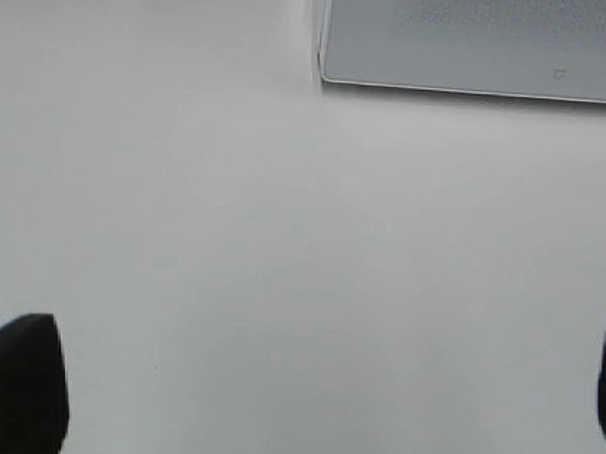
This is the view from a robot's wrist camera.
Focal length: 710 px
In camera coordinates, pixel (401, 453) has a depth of 374 mm.
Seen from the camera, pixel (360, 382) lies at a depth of 396 mm.
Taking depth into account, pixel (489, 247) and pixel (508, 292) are 33 mm apart.
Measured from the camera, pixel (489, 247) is 451 mm away.
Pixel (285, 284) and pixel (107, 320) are 102 mm apart.
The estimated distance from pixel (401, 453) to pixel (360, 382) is 42 mm.
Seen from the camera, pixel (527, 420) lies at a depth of 388 mm.
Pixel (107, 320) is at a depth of 411 mm.
